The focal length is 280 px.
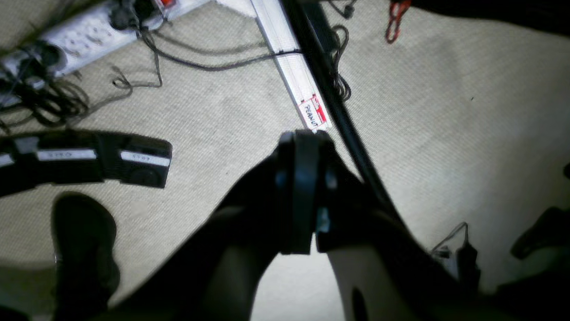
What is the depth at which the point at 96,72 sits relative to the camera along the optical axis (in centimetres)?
55.9

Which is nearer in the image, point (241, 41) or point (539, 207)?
point (241, 41)

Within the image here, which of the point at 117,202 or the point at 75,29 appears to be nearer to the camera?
the point at 75,29

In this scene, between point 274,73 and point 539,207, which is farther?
point 539,207

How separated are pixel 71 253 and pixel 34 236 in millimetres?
118

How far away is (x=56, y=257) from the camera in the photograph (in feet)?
2.179

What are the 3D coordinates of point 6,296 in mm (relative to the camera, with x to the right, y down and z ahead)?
(-714, 349, 743)

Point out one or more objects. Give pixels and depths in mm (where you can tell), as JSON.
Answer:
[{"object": "table leg", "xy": [327, 89]}, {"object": "black foot pedal", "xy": [70, 160], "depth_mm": 592}, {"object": "power strip", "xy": [94, 27], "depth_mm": 473}]

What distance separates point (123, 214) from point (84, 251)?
113 mm

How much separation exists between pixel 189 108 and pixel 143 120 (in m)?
0.100

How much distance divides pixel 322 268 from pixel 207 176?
0.561 m

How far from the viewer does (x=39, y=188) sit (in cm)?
62.8

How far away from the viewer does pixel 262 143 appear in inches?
28.07

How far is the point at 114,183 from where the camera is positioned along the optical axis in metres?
0.681

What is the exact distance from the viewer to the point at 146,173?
643 millimetres

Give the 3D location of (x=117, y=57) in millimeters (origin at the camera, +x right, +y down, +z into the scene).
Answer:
(-322, -199, 554)

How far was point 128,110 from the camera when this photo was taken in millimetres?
607

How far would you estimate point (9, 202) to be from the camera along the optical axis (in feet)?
2.061
